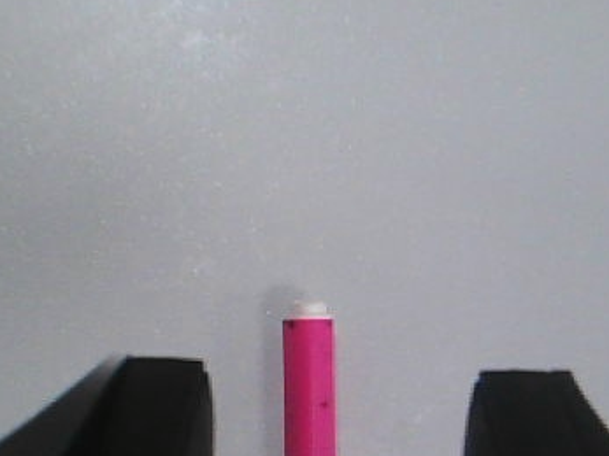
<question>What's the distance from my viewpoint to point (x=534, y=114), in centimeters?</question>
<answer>28.6 cm</answer>
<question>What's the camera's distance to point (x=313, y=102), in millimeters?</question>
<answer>284 mm</answer>
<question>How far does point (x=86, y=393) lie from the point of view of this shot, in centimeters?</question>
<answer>10.2 cm</answer>
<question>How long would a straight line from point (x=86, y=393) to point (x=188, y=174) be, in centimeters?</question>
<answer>18.2 cm</answer>
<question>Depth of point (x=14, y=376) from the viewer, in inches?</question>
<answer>10.7 in</answer>
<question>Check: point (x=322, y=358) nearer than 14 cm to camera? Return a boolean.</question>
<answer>false</answer>
